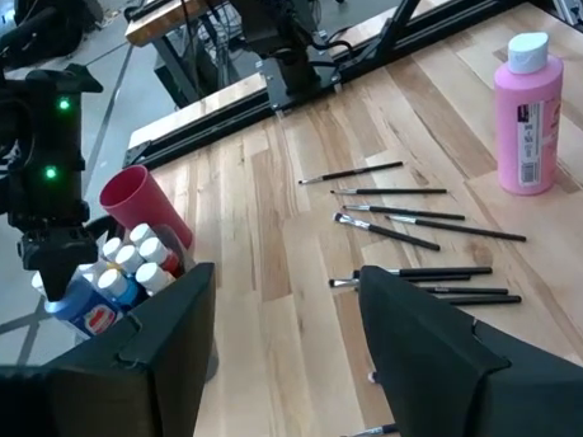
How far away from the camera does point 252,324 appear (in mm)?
469

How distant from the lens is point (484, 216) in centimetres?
45.2

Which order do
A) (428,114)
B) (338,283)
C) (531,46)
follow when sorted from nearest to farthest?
(531,46) → (338,283) → (428,114)

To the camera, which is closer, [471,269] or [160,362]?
[160,362]

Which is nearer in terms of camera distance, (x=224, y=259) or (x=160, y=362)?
(x=160, y=362)

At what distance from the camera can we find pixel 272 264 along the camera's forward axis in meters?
0.52

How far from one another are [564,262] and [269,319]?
0.29 metres

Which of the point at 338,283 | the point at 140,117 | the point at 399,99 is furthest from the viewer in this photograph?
the point at 140,117

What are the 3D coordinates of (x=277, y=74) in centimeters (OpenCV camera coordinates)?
(-2.8, -27.2, 77.8)

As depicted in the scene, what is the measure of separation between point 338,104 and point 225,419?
0.50 m

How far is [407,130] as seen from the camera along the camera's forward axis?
0.58 meters

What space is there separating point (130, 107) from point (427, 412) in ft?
12.24

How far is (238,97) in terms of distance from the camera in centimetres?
83.1

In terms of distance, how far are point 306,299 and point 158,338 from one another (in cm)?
40.8

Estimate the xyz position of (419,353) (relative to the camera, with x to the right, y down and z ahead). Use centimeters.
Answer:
(2.3, 2.5, 7.8)

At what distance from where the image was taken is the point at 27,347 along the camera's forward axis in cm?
188.5

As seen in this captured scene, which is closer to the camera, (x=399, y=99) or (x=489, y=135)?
(x=489, y=135)

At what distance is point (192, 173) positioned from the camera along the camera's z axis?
722 millimetres

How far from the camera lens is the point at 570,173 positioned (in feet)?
1.47

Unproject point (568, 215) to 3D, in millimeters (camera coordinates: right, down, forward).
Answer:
(265, -3, 420)

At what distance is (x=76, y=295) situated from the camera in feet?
1.33

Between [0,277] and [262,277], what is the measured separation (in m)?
2.65

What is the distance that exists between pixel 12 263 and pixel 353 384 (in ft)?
9.18
